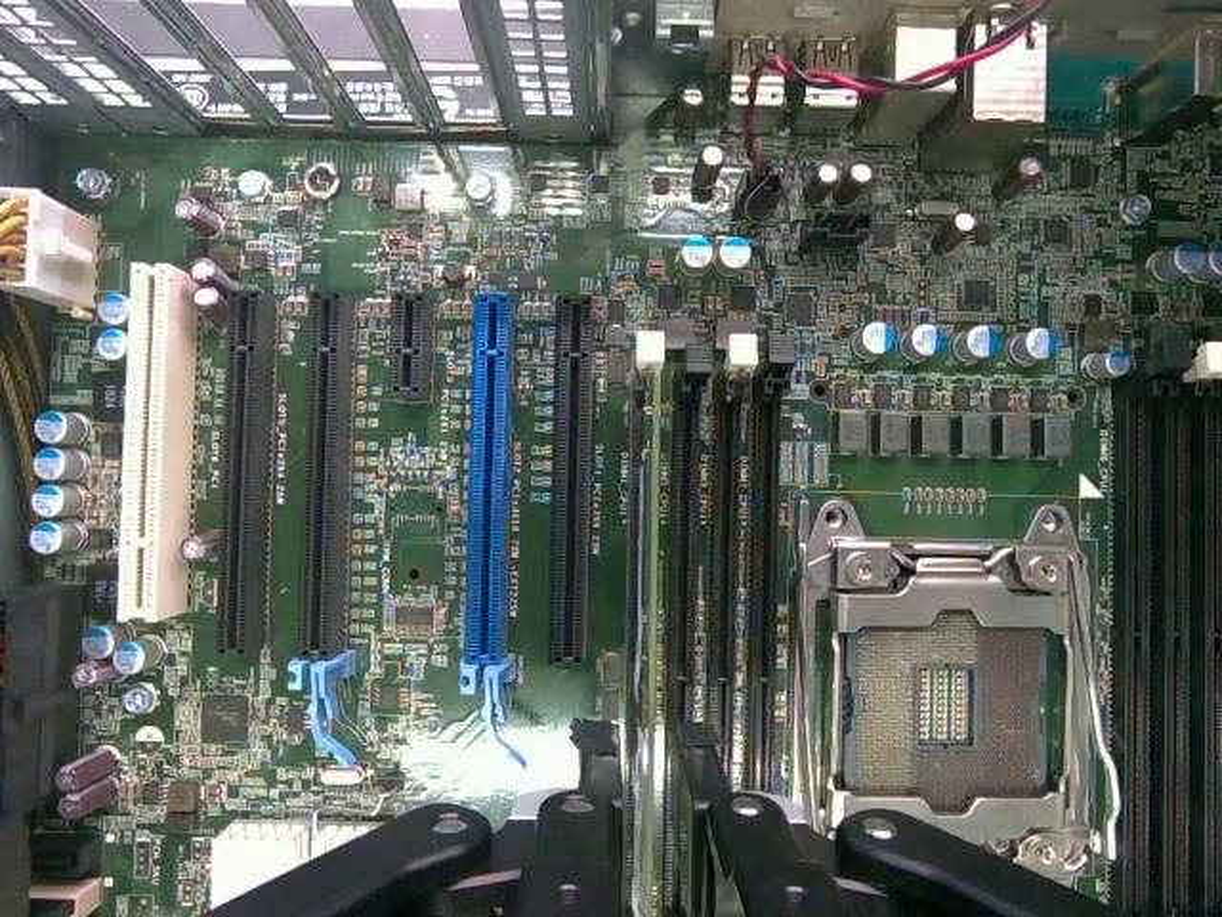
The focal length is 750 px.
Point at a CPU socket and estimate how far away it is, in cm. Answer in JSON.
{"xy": [955, 669], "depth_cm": 19.2}
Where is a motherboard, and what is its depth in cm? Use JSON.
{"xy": [421, 478], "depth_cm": 19.5}
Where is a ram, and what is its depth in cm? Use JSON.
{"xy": [652, 574], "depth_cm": 19.2}
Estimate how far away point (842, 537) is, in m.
0.194
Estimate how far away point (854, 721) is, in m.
0.191
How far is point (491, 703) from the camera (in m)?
0.182
